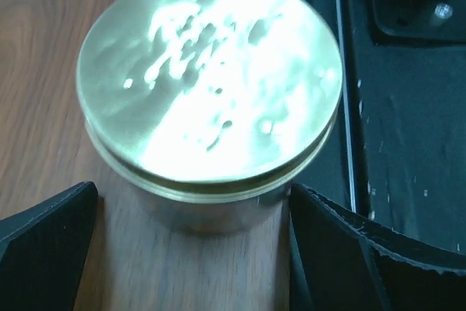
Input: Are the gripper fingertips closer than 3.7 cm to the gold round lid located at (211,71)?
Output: nope
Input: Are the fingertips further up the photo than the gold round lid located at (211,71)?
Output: nope
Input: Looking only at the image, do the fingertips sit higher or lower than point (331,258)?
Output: higher
